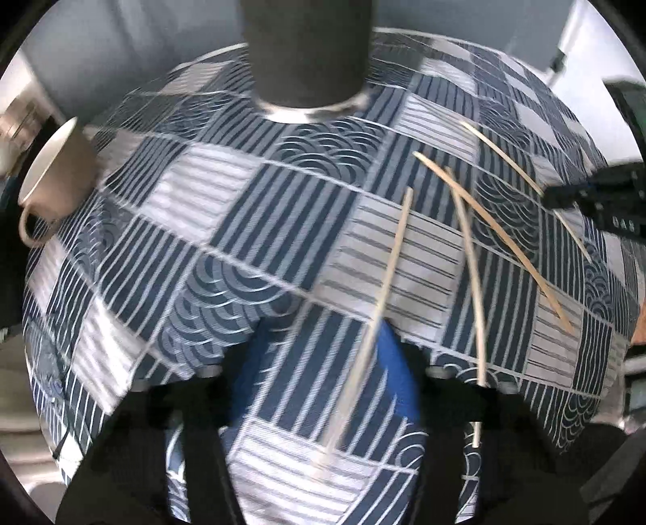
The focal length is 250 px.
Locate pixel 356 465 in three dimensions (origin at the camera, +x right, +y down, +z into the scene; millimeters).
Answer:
(19, 108, 100)

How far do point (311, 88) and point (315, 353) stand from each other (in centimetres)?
18.1

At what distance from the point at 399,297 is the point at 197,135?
20.6 cm

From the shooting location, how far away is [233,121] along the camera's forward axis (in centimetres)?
18.1

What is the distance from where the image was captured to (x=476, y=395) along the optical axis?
0.061 m

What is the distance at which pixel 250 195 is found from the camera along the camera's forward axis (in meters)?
0.153

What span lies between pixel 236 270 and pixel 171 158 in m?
0.124

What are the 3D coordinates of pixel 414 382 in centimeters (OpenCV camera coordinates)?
(3.1, 4.1, 7.3)

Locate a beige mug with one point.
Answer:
[53,178]

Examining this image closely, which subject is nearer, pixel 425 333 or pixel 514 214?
pixel 425 333

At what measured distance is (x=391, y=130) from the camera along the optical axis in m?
0.176

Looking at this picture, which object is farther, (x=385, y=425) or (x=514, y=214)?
(x=514, y=214)

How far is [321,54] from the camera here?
12.6 centimetres

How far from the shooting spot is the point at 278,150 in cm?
16.7

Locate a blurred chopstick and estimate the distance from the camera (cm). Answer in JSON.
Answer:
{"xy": [384, 283], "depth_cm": 13.4}

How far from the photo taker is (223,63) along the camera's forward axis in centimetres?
23.0

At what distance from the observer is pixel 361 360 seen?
12.0 cm

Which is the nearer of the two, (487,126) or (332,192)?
(332,192)

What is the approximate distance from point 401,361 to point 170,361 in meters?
0.124

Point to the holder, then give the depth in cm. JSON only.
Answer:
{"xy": [307, 53], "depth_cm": 12.4}
